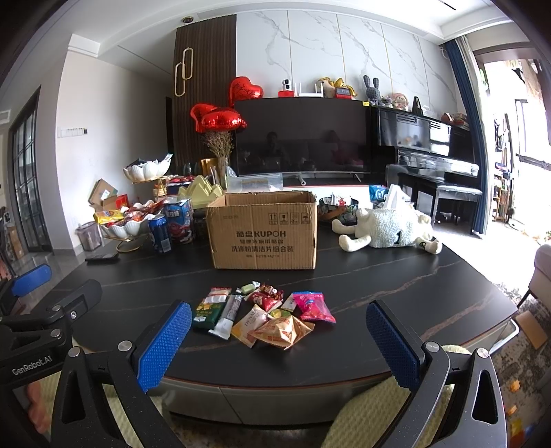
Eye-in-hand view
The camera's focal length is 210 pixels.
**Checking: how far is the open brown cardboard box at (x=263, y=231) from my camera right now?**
434 mm

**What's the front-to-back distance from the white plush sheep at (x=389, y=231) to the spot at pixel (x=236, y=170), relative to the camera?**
1324 mm

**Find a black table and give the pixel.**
(x=396, y=286)

